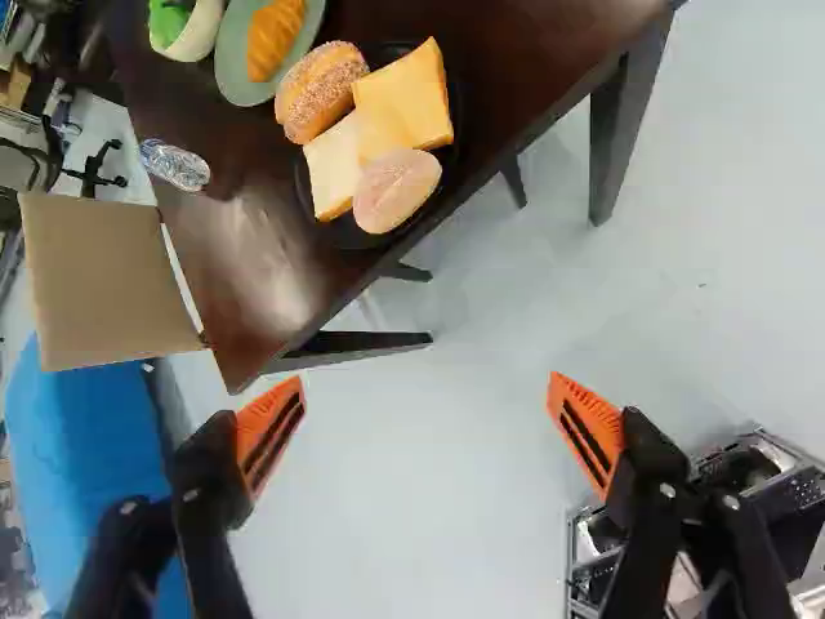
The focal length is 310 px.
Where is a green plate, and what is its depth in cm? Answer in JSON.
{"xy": [241, 93], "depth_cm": 50.2}
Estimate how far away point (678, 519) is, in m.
0.099
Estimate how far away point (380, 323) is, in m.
1.260
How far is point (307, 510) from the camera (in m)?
1.399
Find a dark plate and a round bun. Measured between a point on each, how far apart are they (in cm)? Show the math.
Dark plate: at (342, 232), depth ≈ 40.7 cm
Round bun: at (313, 97), depth ≈ 37.2 cm
Difference in the image plane ≈ 15.6 cm
Depth difference = 40.7 - 37.2 = 3.5 cm
Total distance = √(difference in the image plane² + depth difference²) = √(15.6² + 3.5²) = 16.0 cm
